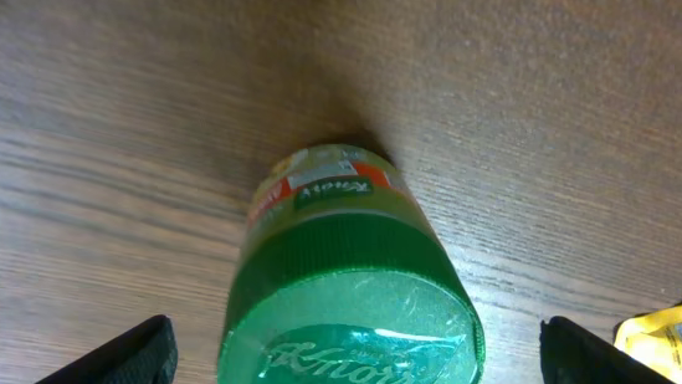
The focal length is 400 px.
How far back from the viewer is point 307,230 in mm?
97

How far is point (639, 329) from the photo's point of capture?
0.720 ft

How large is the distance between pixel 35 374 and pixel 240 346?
0.173 meters

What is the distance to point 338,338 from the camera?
91 mm

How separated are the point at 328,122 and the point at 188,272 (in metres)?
0.091

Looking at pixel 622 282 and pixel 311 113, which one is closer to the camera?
pixel 311 113

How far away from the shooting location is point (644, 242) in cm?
19.7

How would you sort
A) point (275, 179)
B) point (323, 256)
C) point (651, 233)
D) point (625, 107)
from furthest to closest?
point (651, 233) > point (625, 107) > point (275, 179) > point (323, 256)

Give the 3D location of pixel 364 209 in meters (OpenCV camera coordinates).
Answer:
(0.006, 0.004, 0.104)

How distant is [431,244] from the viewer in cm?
10.2

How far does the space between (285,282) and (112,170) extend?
108mm

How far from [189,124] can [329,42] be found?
2.38 inches

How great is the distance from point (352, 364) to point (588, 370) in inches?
1.94

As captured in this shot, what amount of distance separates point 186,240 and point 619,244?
0.206 metres

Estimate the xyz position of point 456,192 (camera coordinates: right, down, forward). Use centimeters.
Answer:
(5.1, 0.0, 17.4)

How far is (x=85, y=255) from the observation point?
0.171m

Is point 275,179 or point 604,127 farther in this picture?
point 604,127

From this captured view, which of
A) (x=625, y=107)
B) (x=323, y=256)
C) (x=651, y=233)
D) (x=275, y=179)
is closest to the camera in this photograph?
(x=323, y=256)

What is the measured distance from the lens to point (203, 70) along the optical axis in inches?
5.69

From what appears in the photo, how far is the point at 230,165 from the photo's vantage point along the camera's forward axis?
0.526 feet

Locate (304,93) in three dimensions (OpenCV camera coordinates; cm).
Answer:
(-1.3, -3.7, 15.1)

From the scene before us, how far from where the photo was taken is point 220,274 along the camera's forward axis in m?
0.181
